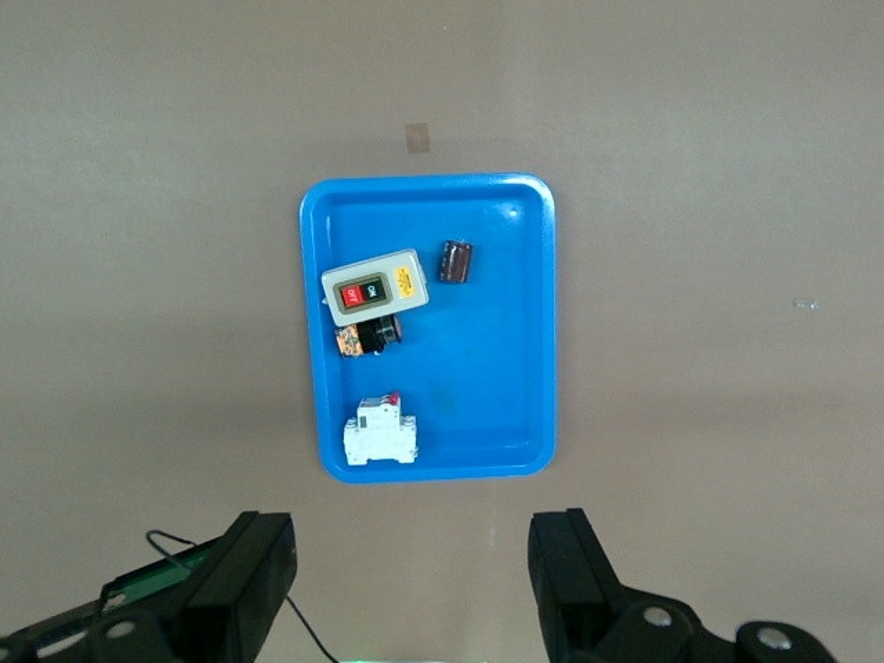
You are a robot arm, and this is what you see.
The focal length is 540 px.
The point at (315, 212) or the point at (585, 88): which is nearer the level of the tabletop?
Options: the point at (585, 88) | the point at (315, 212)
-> the point at (585, 88)
